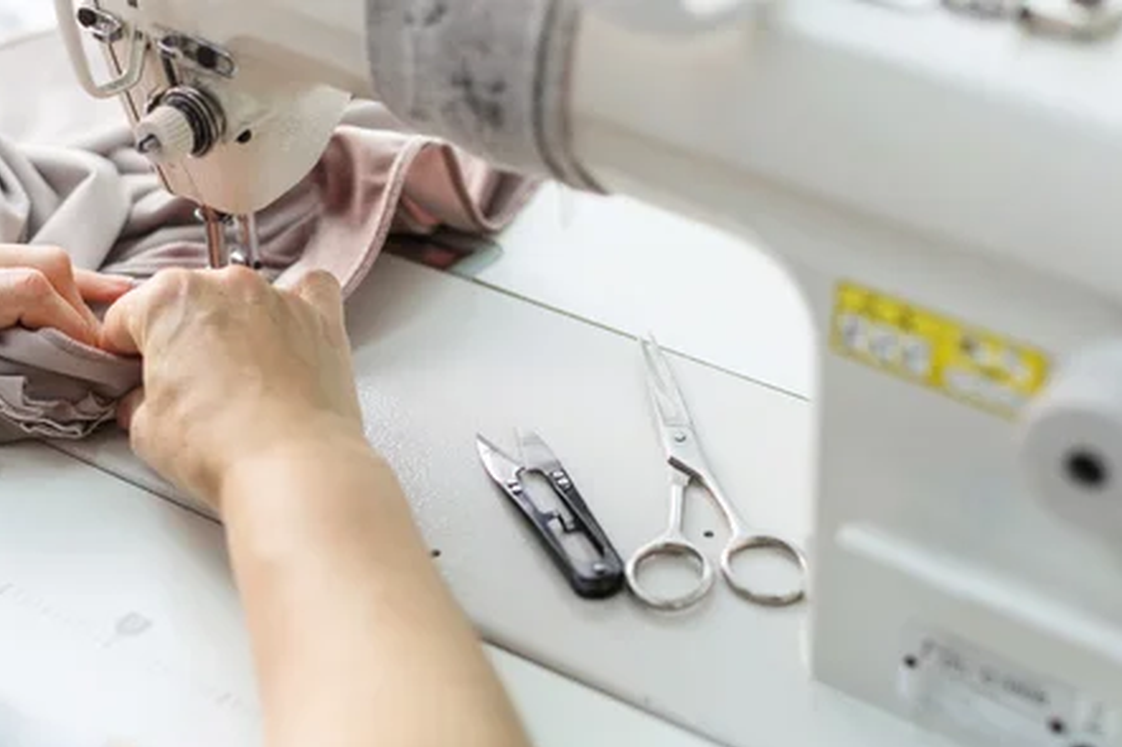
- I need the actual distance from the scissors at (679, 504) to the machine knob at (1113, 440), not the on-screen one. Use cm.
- 26.3 cm
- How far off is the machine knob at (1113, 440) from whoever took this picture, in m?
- 0.766 m
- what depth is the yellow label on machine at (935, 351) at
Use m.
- 0.824 m
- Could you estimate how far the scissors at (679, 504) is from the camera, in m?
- 1.005 m
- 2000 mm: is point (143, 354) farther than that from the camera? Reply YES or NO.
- NO
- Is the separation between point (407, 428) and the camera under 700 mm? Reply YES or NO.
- NO
